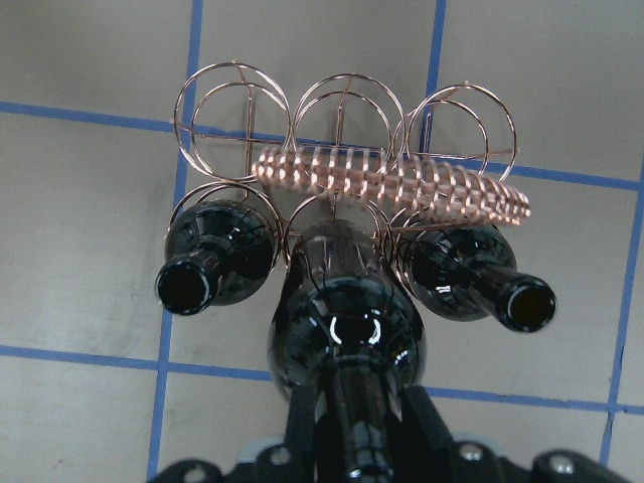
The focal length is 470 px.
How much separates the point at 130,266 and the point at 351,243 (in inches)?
11.00

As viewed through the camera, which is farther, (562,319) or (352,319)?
(562,319)

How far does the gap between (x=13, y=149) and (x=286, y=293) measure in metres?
0.376

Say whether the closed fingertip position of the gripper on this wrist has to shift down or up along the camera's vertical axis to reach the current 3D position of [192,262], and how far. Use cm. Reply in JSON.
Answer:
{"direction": "up", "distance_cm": 4.9}

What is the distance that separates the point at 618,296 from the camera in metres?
0.487

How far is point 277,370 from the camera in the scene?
0.672 ft

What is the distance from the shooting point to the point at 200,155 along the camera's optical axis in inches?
17.88

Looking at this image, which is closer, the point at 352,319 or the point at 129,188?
the point at 352,319

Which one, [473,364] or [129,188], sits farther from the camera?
[473,364]

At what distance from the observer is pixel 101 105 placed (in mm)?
446

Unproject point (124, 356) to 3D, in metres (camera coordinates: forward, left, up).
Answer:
(0.463, 0.203, -0.118)

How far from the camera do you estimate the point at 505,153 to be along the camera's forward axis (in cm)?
46.1

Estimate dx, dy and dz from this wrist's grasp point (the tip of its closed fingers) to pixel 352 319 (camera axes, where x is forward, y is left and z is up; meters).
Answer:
(0.029, 0.001, 0.027)

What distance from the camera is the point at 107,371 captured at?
463mm

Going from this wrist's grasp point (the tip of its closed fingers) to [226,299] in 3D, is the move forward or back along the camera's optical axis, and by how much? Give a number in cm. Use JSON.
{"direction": "forward", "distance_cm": 13.6}

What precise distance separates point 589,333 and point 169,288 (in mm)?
450

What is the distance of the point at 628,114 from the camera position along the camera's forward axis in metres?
0.475

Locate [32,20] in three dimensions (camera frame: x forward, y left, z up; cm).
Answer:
(43.8, 28.1, 20.7)

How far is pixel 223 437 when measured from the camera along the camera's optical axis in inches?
18.66

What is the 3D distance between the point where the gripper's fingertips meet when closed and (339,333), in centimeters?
3.4

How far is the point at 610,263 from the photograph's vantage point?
48.4 cm

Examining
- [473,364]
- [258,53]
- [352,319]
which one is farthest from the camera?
[473,364]

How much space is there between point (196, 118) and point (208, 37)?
0.255 ft

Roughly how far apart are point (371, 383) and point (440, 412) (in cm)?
36.9

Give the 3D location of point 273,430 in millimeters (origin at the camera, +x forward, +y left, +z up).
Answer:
(476, 56, -197)

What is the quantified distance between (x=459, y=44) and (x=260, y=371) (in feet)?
1.257

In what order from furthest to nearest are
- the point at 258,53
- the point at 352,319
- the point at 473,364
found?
the point at 473,364
the point at 258,53
the point at 352,319
